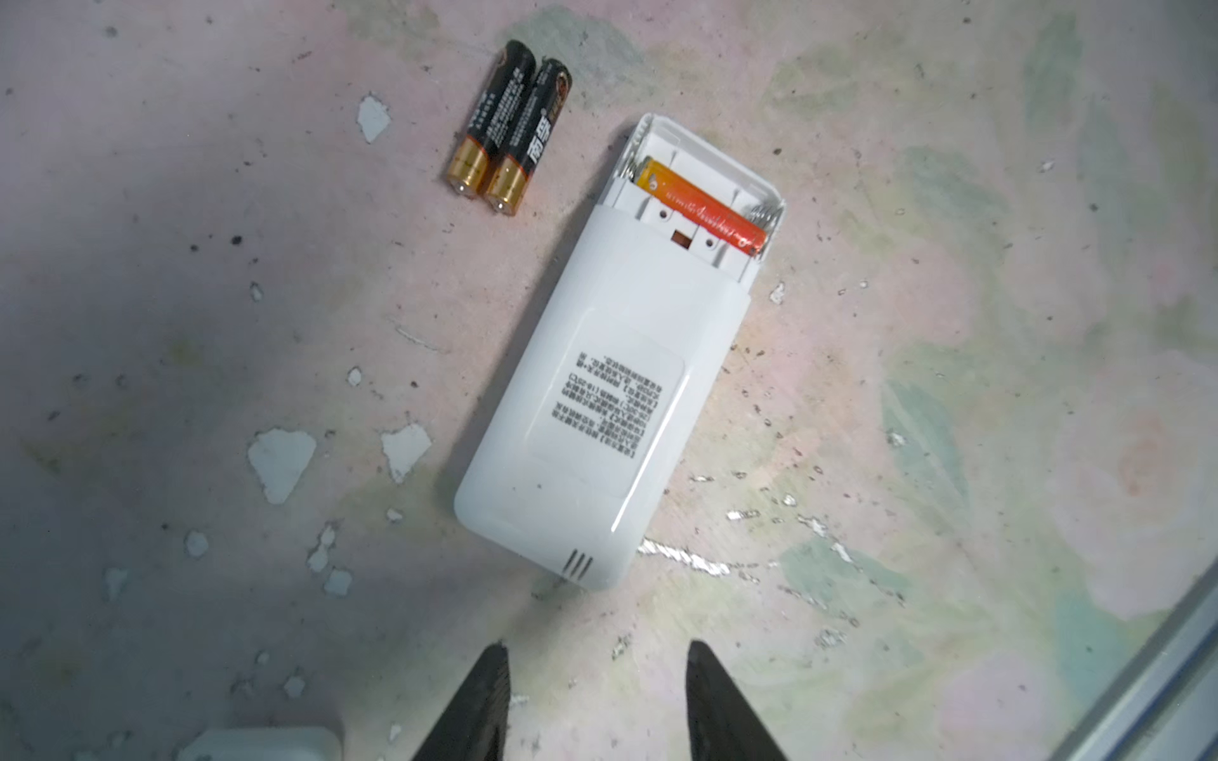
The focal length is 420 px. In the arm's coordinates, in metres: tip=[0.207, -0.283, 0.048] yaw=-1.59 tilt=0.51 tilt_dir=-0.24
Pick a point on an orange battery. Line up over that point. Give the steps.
Orange battery: at (679, 194)
Spot straight below the gripper: (572, 591)
Error right in the image ≈ 0.031 m
Error up in the image ≈ 0.114 m
Image right, in the arm's axes = (cos(yaw), sin(yaw)) = (cos(-1.59), sin(-1.59)) = (-0.019, -1.000)
Image up, in the arm's axes = (-sin(yaw), cos(yaw)) = (1.000, -0.019)
Move = error right · image right + error up · image up = 0.031 · (-0.019, -1.000) + 0.114 · (1.000, -0.019) = (0.113, -0.033) m
Target = tip + move = (0.207, -0.283) + (0.113, -0.033) = (0.320, -0.316) m
Distance to move = √(0.113² + (-0.033)²) = 0.118 m
Lined up before moving (within 0.02 m)? 0.118 ≥ 0.02, so no
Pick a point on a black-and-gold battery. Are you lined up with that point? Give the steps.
Black-and-gold battery: at (497, 109)
Spot straight below the gripper: (572, 591)
Error right in the image ≈ -0.023 m
Error up in the image ≈ 0.136 m
Image right, in the arm's axes = (cos(yaw), sin(yaw)) = (cos(-1.59), sin(-1.59)) = (-0.019, -1.000)
Image up, in the arm's axes = (-sin(yaw), cos(yaw)) = (1.000, -0.019)
Move = error right · image right + error up · image up = -0.023 · (-0.019, -1.000) + 0.136 · (1.000, -0.019) = (0.136, 0.020) m
Target = tip + move = (0.207, -0.283) + (0.136, 0.020) = (0.343, -0.263) m
Distance to move = √(0.136² + 0.020²) = 0.137 m
Lined up (within 0.02 m)? 0.137 ≥ 0.02, so no
